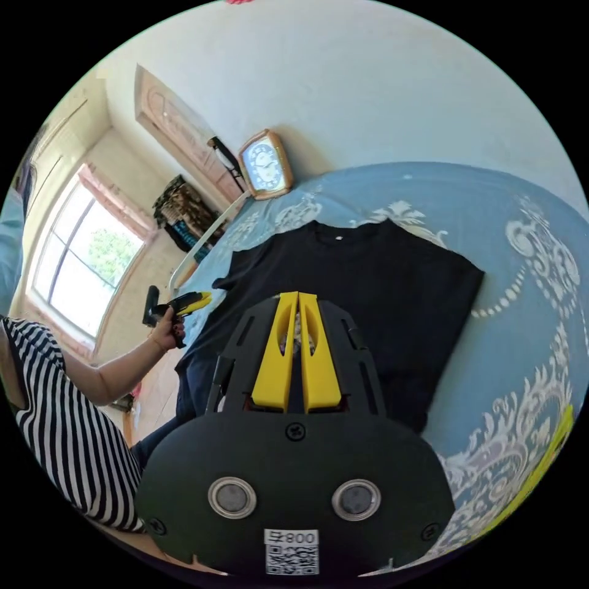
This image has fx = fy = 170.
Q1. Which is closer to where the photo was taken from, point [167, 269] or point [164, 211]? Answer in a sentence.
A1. The nearer one is point [164, 211].

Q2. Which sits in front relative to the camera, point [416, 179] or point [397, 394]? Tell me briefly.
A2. Point [397, 394].

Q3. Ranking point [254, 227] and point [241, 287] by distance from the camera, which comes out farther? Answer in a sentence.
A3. Point [254, 227] is further.

